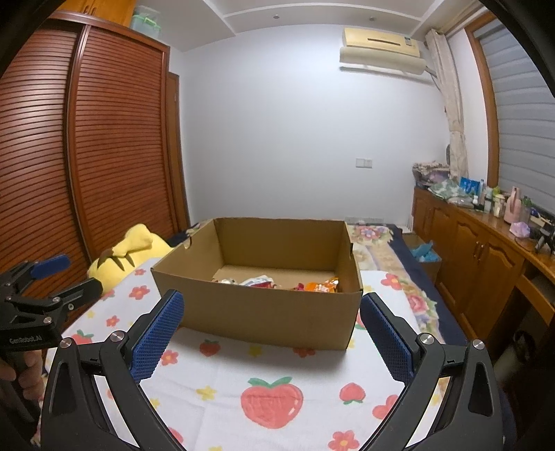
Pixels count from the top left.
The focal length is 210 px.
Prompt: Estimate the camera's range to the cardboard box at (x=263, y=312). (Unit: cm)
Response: Somewhere near 26.4 cm.

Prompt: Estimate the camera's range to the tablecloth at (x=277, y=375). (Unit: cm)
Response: Somewhere near 24.5 cm.

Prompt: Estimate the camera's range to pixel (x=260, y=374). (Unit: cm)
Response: Somewhere near 24.7 cm.

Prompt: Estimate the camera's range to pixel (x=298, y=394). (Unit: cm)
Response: Somewhere near 21.3 cm.

